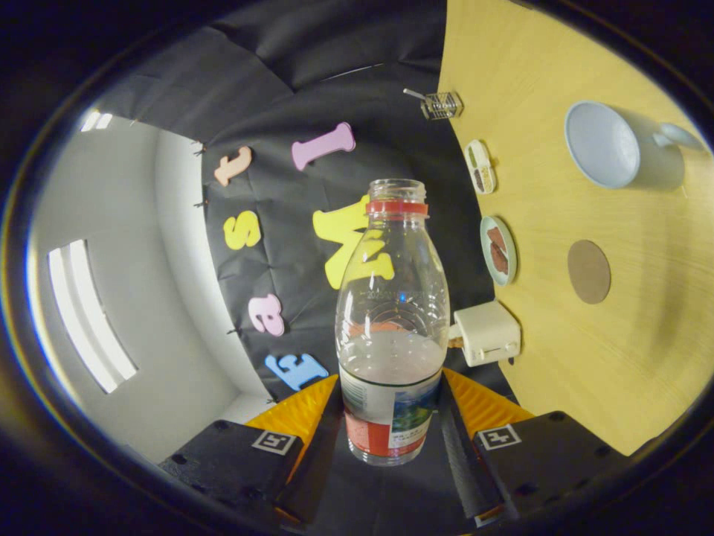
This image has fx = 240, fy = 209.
Question: From where this photo was taken, how far away is the oval dish at 480,167?
Answer: ~530 mm

Question: For this image, determine the depth of the white box at 491,333.
Answer: ~512 mm

Question: checking depth order, the bottle at 391,328 or point 195,330 nearer the camera?
Answer: The bottle at 391,328

Question: Estimate the camera's range to the small round dish at 499,251.
Answer: ~590 mm

Question: Please report the distance between the lens and the round brown coaster at 588,272.
Answer: ~212 mm

Question: If I'm looking through this camera, how far away is point 404,210?
Answer: ~99 mm

Question: Tell me: point 246,301 or point 219,341, which is nearer the camera?
Answer: Point 246,301

Question: Point 518,148 or point 222,347, which one's closer?
Answer: Point 518,148

